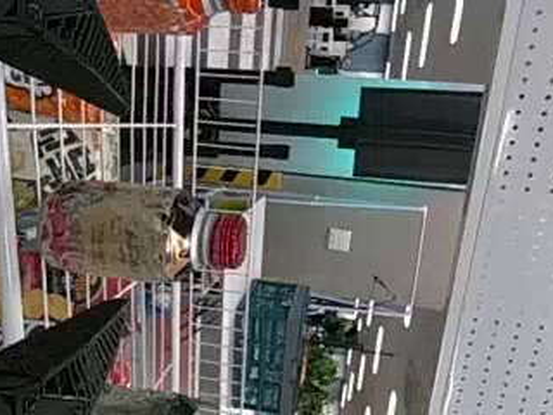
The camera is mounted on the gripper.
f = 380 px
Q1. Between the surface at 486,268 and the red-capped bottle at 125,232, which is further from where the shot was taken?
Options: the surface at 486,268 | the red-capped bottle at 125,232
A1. the surface at 486,268

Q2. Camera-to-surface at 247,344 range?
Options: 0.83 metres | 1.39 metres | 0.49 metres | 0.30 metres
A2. 1.39 metres

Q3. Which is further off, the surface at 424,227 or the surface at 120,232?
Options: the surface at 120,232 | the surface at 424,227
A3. the surface at 424,227

